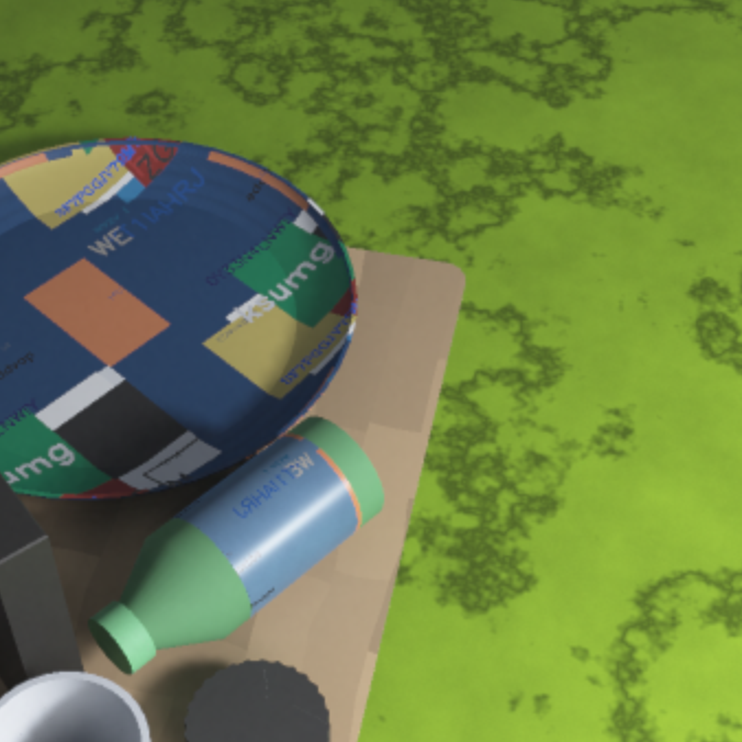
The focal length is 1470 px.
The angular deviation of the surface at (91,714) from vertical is 7 deg.
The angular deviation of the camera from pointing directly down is 41 deg.
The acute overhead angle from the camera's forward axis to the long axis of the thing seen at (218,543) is 44 deg.
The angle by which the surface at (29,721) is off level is 83 deg.
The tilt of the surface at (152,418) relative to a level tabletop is 0 deg.
